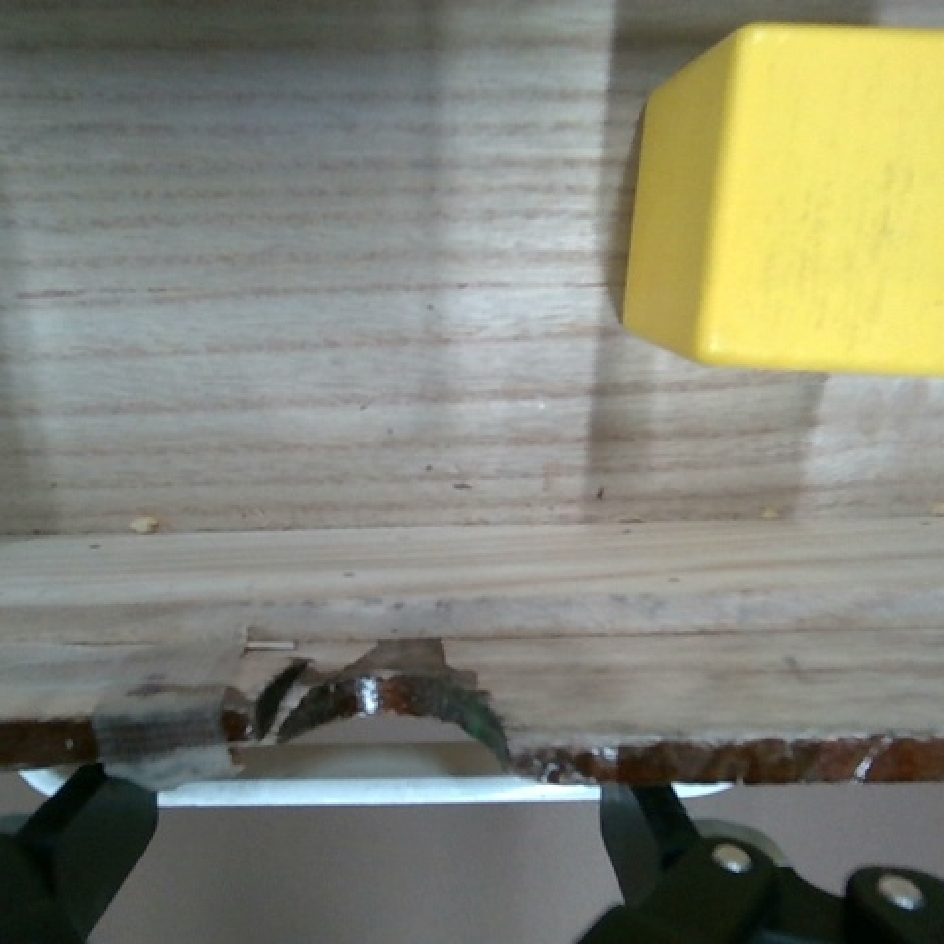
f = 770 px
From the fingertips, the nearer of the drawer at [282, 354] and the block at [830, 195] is the drawer.
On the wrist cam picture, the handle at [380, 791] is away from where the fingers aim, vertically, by 1in down.
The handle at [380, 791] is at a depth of 8in.
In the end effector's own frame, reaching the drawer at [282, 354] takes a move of 1in left, 4in up and 1in forward.
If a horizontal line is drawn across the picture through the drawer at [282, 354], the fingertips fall below it.
